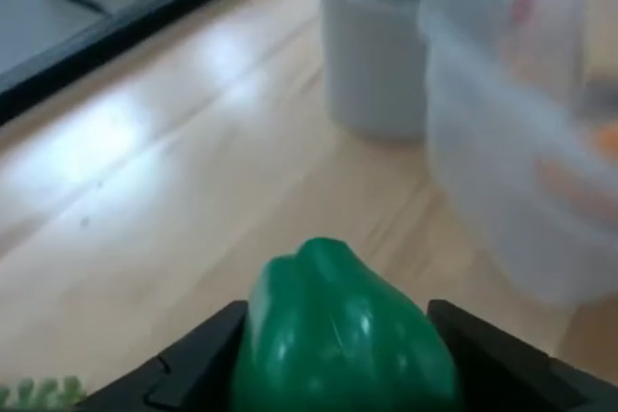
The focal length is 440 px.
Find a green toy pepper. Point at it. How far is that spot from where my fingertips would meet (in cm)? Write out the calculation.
Where the fingertips would meet: pixel (346, 324), depth ~ 11.0 cm
Green toy pepper: pixel (347, 404), depth ~ 6.8 cm
Ahead = object depth - fingertip depth = 6.8 - 11.0 = -4.2 cm
Right of the fingertips ~ -0.4 cm
Down from the fingertips ~ 0.5 cm
Total distance = sqrt(ahead**2 + right**2 + down**2) = sqrt((-4.2)**2 + (-0.4)**2 + 0.5**2) = 4.2 cm
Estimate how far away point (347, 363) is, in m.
0.071
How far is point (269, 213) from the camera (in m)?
0.220
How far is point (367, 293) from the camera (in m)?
0.080
